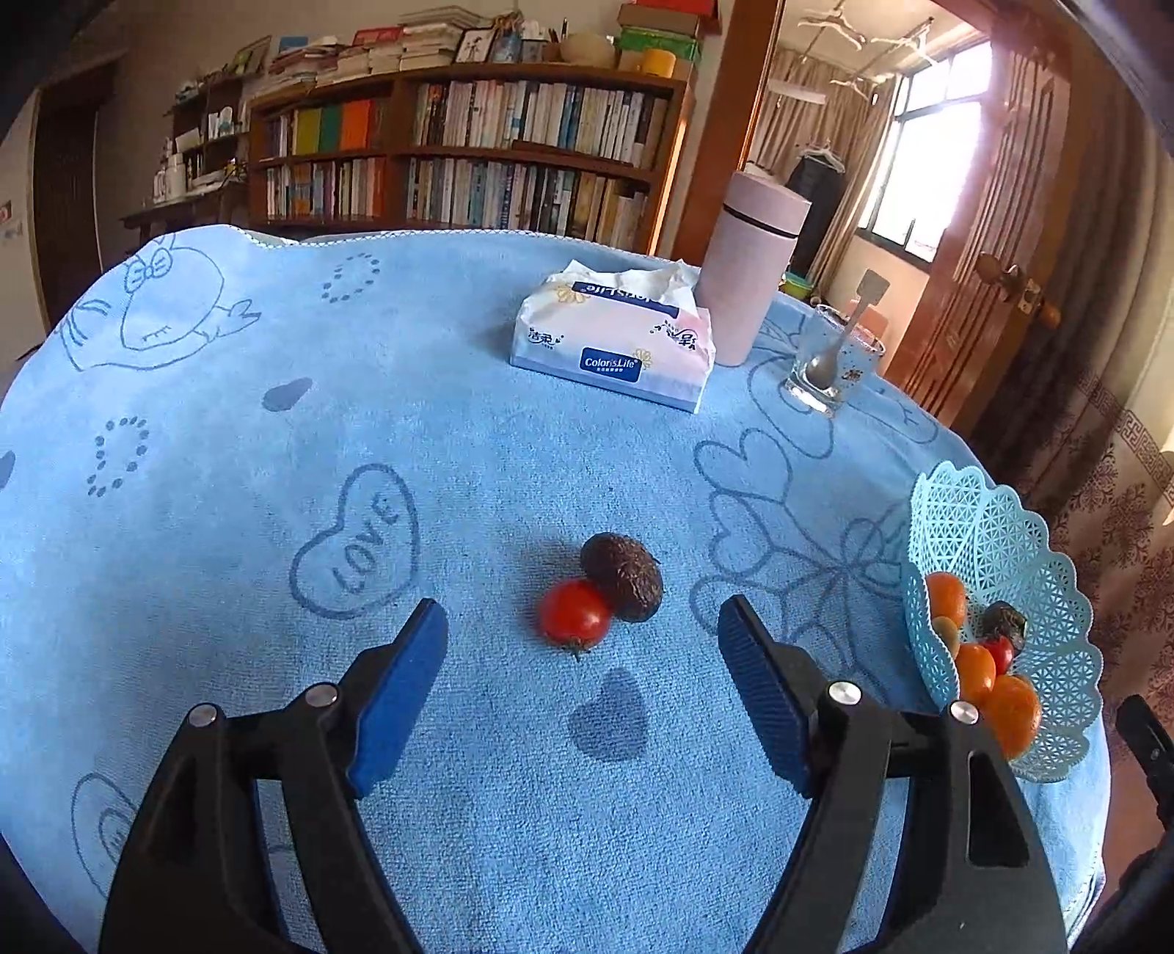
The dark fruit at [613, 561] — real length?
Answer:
Approx. 36 mm
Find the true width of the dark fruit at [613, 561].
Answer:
Approx. 23 mm
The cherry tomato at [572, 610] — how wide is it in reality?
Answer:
Approx. 26 mm
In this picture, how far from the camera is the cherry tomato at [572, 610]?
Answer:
Approx. 158 mm
